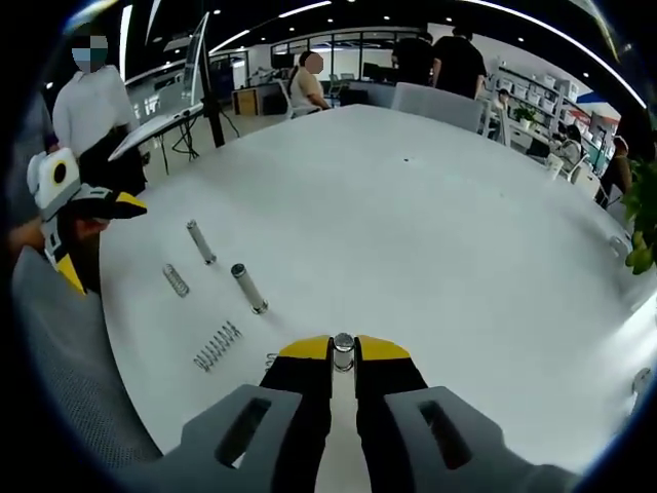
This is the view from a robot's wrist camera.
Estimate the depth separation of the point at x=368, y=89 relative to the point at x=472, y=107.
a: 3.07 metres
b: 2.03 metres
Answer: a
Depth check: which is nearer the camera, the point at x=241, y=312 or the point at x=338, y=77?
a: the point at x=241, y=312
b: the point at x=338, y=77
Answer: a
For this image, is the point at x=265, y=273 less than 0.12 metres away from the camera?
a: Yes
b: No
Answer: b
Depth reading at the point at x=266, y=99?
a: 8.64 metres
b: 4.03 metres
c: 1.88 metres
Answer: b
